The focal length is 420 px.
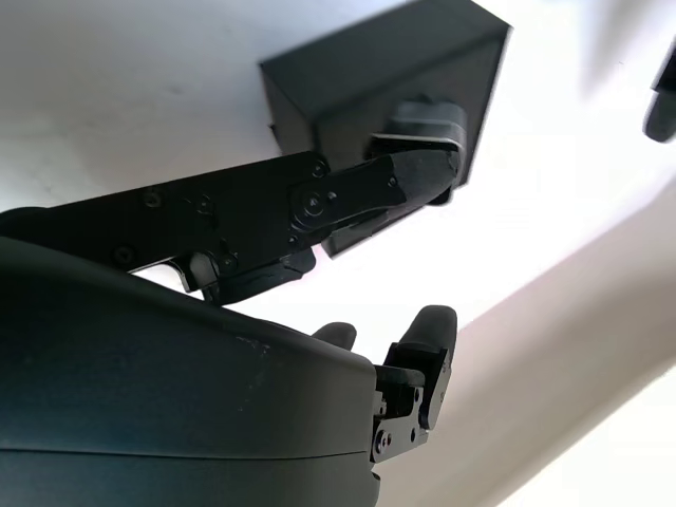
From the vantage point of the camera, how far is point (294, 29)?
0.477 ft

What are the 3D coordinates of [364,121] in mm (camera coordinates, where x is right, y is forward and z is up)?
(6, 139, 44)

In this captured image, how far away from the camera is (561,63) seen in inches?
10.25

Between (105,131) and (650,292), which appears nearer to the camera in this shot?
(105,131)

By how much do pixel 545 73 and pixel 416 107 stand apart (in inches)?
6.36

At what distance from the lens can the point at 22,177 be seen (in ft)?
0.428

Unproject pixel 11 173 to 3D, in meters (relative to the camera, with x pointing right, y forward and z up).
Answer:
(-0.105, 0.128, 0.025)

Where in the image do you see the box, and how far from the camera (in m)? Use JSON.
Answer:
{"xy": [349, 74], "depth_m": 0.137}

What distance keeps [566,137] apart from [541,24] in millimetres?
146

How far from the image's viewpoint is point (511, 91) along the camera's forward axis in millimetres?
250

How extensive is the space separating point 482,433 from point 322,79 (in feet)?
2.054

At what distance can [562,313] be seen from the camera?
2.327 ft

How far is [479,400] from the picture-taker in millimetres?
642

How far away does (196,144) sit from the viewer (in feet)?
0.509

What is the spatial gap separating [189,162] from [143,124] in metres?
0.022

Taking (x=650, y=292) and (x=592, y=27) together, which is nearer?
(x=592, y=27)

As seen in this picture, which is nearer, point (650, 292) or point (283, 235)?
point (283, 235)

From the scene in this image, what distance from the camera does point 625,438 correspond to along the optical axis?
0.623m
